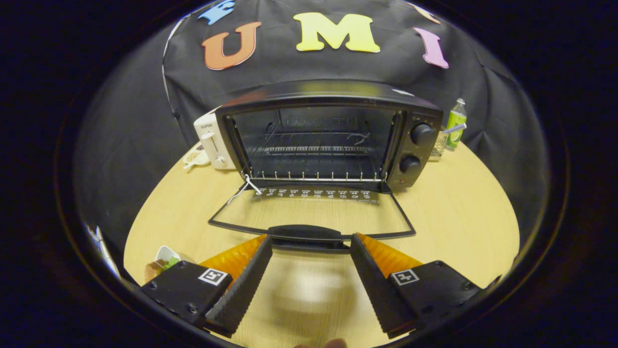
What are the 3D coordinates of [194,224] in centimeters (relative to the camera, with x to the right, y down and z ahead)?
(-25.2, 12.3, 26.1)

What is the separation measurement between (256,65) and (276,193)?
0.642 m

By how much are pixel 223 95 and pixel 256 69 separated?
0.214m

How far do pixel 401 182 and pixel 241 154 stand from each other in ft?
0.997

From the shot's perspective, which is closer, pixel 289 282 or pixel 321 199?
pixel 289 282

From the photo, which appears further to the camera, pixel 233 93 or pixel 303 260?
pixel 233 93

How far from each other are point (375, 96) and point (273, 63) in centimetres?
59.2

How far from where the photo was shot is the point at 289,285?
0.556ft

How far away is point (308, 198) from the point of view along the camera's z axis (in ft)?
0.991

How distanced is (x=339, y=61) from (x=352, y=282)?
0.785 m

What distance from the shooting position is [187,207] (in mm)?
299

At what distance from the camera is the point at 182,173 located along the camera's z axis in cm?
41.4

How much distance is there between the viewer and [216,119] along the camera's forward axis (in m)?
0.211

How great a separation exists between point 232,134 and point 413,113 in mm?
284

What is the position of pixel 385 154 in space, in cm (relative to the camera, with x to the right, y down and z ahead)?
(12.5, -3.6, 23.7)

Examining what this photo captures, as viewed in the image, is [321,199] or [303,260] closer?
[303,260]

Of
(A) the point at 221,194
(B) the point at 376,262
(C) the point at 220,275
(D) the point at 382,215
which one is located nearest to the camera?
(C) the point at 220,275

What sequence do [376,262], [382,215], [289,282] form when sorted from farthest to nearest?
[382,215], [289,282], [376,262]

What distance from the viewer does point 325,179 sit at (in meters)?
0.296

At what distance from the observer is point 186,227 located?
0.823 ft

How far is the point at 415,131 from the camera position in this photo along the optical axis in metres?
0.186

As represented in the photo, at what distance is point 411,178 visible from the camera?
0.253 metres

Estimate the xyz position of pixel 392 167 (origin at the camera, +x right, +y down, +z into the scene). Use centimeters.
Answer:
(14.1, -1.3, 24.2)
